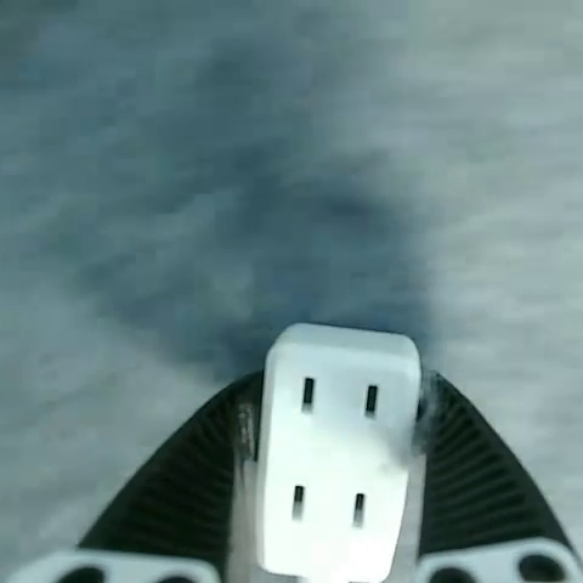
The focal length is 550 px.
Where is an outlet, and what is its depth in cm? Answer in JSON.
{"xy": [340, 385], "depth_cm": 10.6}
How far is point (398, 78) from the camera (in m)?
0.10
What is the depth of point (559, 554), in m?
0.07
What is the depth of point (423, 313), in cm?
11.8
